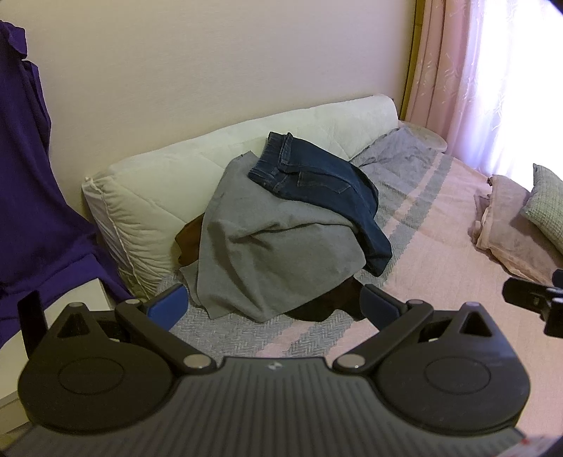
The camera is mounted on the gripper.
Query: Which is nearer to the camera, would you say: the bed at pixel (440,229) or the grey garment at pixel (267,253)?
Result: grey garment
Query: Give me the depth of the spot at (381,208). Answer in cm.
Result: 88.3
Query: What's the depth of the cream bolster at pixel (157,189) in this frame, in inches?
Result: 21.8
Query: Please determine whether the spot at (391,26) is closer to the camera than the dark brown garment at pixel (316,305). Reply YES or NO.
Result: NO
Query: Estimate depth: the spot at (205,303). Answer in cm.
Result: 54.9
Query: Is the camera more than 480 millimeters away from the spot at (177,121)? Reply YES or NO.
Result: YES
